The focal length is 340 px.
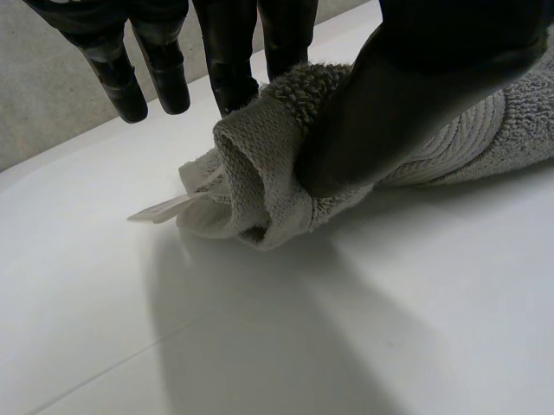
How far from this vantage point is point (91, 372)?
0.15 meters

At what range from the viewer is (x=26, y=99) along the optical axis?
1.754ft

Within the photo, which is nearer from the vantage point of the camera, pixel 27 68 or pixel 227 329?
pixel 227 329

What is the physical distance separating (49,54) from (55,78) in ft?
0.12

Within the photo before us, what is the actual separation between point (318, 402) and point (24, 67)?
2.087 feet

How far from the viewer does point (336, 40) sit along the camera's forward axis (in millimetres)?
517

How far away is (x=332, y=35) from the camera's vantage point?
55.1cm

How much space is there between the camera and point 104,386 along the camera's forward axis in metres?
0.14

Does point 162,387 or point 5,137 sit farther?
point 5,137

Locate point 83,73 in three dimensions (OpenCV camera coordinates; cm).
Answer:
(-31.7, -22.3, 55.0)

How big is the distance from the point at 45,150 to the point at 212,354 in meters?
0.59

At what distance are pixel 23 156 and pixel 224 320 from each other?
0.59m

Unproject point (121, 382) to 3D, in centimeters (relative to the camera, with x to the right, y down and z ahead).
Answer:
(-6.7, 7.4, 14.4)

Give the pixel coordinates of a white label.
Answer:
(159, 210)

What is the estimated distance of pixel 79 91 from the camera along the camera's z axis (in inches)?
21.98

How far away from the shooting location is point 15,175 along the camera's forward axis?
506 mm

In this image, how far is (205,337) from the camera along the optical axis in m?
0.15

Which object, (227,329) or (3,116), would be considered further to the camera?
(3,116)

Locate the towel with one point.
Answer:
(260, 164)
